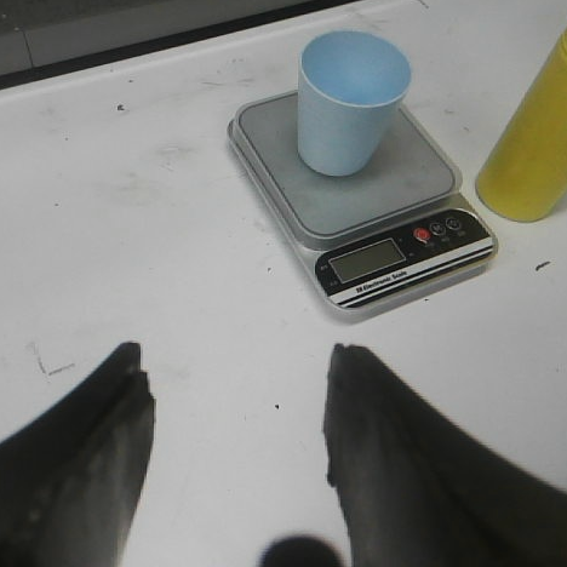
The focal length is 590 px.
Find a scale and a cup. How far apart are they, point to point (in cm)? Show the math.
Scale: pixel (387, 234), depth ≈ 44.2 cm
Cup: pixel (355, 73), depth ≈ 43.1 cm
Offset across the image ≈ 11.9 cm
Depth offset = 44.2 - 43.1 = 1.1 cm
Distance = sqrt(offset across the image^2 + depth offset^2) = sqrt(11.9^2 + 1.1^2) = 12.0 cm
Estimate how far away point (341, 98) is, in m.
0.445
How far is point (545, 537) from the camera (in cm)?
6.2
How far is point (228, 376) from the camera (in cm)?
39.5
